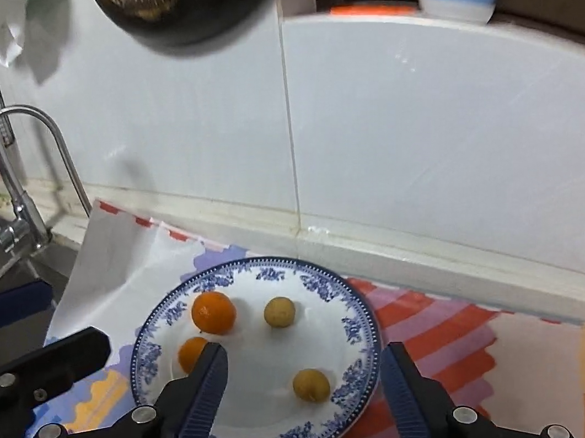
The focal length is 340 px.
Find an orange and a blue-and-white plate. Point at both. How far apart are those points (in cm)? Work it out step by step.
Orange: at (214, 314), depth ~ 28.2 cm
Blue-and-white plate: at (263, 426), depth ~ 22.8 cm
Difference in the image plane ~ 8.9 cm
Depth difference = 28.2 - 22.8 = 5.4 cm
Distance = sqrt(difference in the image plane**2 + depth difference**2) = sqrt(8.9**2 + 5.4**2) = 10.4 cm
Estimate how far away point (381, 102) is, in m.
0.23
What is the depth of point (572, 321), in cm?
25.1
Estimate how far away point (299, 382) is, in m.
0.24
